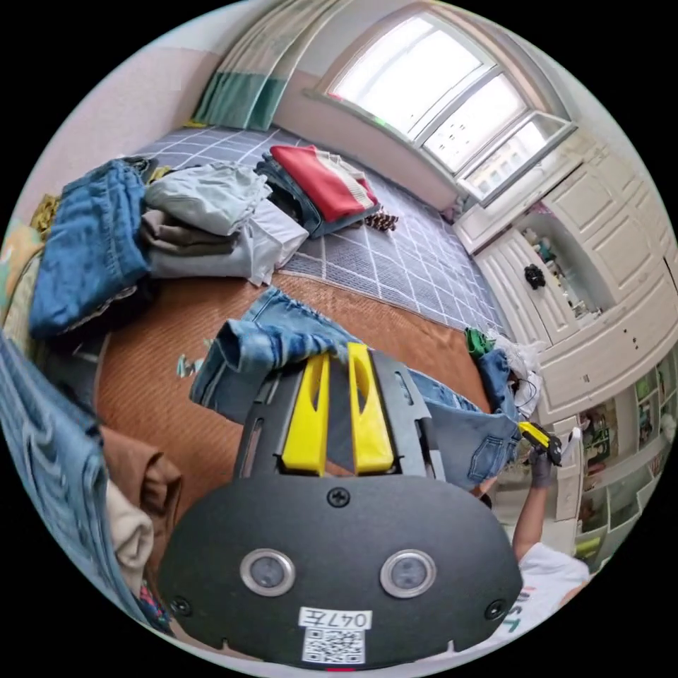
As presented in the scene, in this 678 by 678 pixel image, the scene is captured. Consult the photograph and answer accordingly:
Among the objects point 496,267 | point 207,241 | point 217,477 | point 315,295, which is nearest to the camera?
point 217,477

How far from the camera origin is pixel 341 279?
65.4 centimetres

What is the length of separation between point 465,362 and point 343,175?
1058 millimetres

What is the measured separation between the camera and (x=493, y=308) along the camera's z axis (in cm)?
173.2

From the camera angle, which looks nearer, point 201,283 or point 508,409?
point 201,283

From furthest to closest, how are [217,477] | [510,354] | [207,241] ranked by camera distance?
[510,354] > [207,241] > [217,477]

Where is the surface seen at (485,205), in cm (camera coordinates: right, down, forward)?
(177.0, -168.2, 166.9)

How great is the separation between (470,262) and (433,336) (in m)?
1.81

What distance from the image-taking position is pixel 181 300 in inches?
13.67

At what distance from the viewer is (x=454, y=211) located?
7.238 ft

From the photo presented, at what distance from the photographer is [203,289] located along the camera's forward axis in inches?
15.19

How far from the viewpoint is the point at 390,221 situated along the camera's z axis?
1021 mm

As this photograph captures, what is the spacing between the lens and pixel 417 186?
6.501ft

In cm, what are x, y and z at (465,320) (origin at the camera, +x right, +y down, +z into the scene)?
(84.6, -15.5, 118.1)

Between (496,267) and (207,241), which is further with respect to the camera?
(496,267)

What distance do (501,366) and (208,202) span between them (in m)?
1.59

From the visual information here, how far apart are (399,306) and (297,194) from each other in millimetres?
587

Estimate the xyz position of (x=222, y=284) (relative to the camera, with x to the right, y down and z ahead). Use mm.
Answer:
(-287, -143, 418)

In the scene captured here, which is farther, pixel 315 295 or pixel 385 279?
pixel 385 279

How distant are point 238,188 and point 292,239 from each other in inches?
8.40

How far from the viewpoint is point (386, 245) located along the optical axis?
0.99 m

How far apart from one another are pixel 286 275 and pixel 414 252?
1.02 meters

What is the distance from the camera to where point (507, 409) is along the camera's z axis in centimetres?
96.6
